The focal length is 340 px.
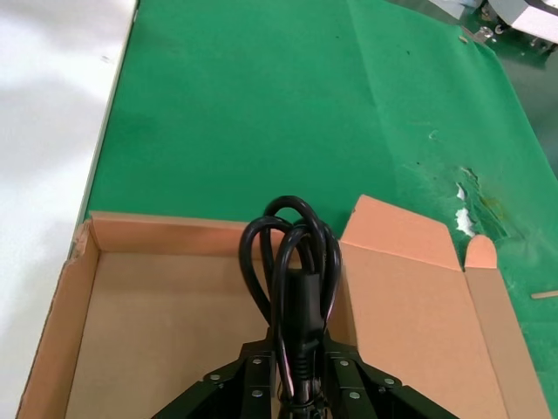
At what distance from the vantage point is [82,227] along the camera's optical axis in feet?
0.750

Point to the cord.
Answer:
(292, 258)

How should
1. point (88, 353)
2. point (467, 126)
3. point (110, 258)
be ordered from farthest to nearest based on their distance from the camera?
1. point (467, 126)
2. point (110, 258)
3. point (88, 353)

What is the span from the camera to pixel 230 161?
33.3 cm

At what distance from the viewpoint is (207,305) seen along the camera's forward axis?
0.263 metres

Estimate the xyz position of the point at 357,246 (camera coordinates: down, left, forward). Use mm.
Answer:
(28, -61, 273)

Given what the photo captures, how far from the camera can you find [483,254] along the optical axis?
366mm

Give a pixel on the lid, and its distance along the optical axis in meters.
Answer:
[409, 305], 0.280 meters

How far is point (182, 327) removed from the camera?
25.0 cm

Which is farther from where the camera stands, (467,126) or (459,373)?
(467,126)

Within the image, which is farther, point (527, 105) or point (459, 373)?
point (527, 105)

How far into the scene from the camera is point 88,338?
0.227 meters

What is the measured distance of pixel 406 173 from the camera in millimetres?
400

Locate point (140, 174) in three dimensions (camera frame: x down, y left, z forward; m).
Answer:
(-0.033, 0.122, 0.298)

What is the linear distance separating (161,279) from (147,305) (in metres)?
0.021

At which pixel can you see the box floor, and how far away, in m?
[156, 340], 0.241 m

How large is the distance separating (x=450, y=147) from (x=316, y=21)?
0.259 metres

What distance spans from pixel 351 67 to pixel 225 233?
0.327 metres

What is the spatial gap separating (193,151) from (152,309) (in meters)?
0.150

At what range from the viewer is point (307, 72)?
1.409 ft
